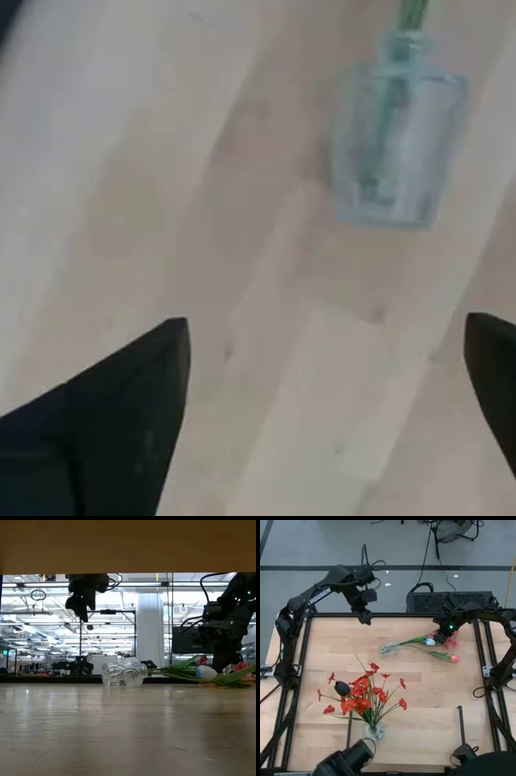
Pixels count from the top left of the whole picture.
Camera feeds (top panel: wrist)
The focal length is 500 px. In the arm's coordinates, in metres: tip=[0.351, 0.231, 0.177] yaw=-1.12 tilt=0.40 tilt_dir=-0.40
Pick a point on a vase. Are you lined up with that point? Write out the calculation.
Vase: pixel (399, 156)
Spot straight below the gripper: (202, 251)
Gap right in the image ≈ 0.121 m
Gap up in the image ≈ 0.053 m
Image right, in the arm's axes = (cos(yaw), sin(yaw)) = (cos(-1.12), sin(-1.12)) = (0.436, -0.900)
Image up, in the arm's axes = (-sin(yaw), cos(yaw)) = (0.900, 0.436)
Move = gap right × image right + gap up × image up = 0.121 × (0.436, -0.900) + 0.053 × (0.900, 0.436) = (0.100, -0.086) m
Goal = tip + move = (0.351, 0.231) + (0.100, -0.086) = (0.451, 0.145) m
Length of the move = √(0.100² + (-0.086)²) = 0.132 m
Lined up (within 0.02 m)? 0.132 ≥ 0.02, so no
